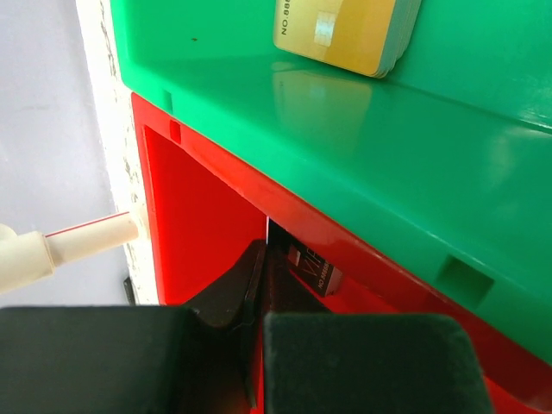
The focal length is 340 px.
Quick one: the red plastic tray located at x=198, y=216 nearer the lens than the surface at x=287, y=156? no
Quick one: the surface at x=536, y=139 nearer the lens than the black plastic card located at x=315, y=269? yes
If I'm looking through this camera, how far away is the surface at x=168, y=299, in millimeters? 178 mm
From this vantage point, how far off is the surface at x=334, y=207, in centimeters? 6.4 cm
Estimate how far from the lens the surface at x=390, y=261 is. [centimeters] 6.0 cm
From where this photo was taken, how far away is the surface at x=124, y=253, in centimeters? 58.0 cm
